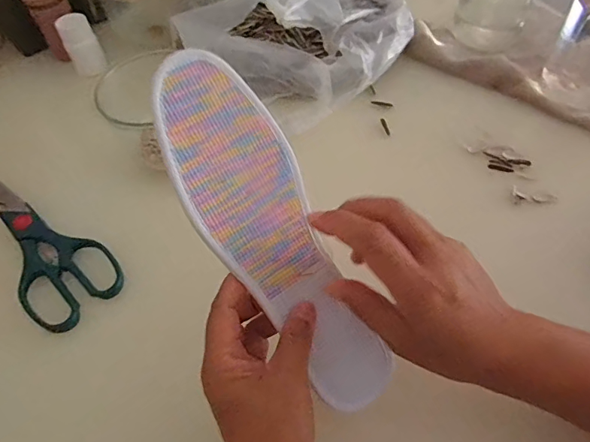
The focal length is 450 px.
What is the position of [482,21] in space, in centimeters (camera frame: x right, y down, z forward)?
(22.3, -23.7, 53.5)

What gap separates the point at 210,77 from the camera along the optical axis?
27.6cm

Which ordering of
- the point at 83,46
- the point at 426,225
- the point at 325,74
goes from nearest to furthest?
the point at 426,225, the point at 325,74, the point at 83,46

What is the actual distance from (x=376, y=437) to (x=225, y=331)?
0.204 metres

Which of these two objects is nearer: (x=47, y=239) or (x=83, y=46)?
(x=47, y=239)

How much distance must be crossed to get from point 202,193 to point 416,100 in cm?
31.1

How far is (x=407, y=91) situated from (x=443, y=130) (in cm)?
7.1

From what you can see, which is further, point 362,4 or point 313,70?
point 362,4

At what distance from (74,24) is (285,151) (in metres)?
0.391

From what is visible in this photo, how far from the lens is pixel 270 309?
0.282 meters

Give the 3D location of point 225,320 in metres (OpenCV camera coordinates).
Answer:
(-0.041, 0.059, 0.264)

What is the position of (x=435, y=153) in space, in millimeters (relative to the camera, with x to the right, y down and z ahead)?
(141, -68, 451)

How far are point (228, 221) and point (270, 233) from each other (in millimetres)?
28

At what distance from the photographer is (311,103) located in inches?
19.37

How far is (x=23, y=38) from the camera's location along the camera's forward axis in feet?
1.937

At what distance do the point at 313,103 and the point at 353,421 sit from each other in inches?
12.63

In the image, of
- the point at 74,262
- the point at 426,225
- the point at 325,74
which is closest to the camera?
the point at 426,225

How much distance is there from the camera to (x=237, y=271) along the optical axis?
0.900 feet

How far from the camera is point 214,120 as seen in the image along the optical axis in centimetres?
27.7

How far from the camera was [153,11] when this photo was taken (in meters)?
0.592

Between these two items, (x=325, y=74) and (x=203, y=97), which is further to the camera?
(x=325, y=74)

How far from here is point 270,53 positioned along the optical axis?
0.497 meters

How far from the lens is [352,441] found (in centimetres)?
37.9
